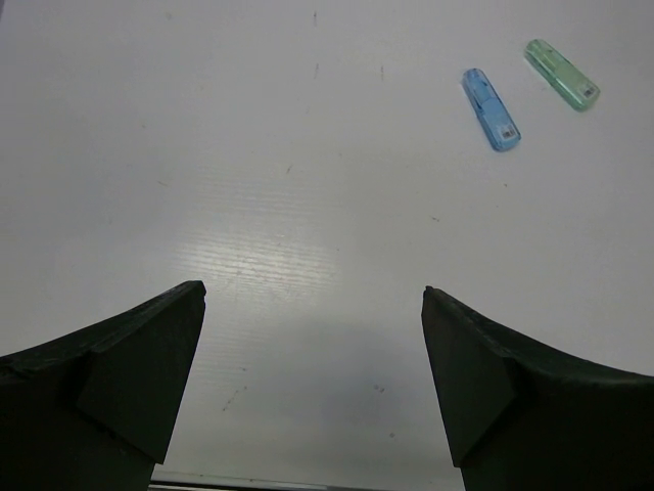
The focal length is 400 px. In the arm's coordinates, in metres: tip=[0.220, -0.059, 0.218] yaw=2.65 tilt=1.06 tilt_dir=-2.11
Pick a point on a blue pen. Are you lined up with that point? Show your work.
Blue pen: pixel (503, 133)
Going straight down, the gripper lands at: (300, 309)
Gap right in the image ≈ 0.185 m
Gap up in the image ≈ 0.163 m
Image right, in the arm's axes = (cos(yaw), sin(yaw)) = (cos(2.65), sin(2.65)) = (-0.882, 0.472)
Image up, in the arm's axes = (-sin(yaw), cos(yaw)) = (-0.472, -0.882)
Move = gap right * image right + gap up * image up = 0.185 * (-0.882, 0.472) + 0.163 * (-0.472, -0.882) = (-0.240, -0.056) m
New position = tip + move = (0.220, -0.059) + (-0.240, -0.056) = (-0.020, -0.115) m
Length of the move = sqrt((-0.240)^2 + (-0.056)^2) = 0.246 m
Lined up (within 0.02 m)? 0.246 >= 0.02, so no
